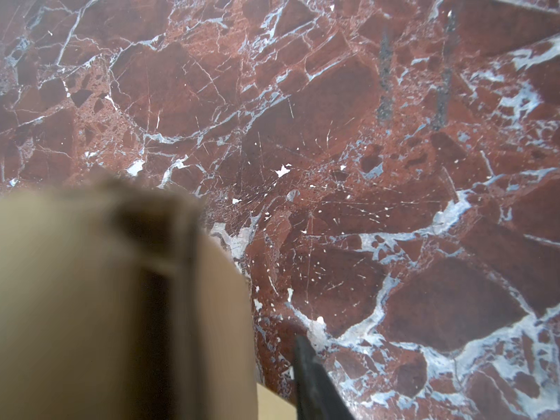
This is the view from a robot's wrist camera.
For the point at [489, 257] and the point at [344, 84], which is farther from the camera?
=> point at [344, 84]
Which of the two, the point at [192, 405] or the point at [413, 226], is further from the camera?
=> point at [413, 226]
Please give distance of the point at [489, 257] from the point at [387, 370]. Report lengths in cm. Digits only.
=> 10.5
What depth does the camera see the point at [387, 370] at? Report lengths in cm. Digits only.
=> 17.8
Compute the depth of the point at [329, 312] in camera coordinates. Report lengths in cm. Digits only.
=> 19.0
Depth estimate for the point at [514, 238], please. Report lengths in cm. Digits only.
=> 18.7
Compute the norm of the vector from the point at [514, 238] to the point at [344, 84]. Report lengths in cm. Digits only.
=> 17.1
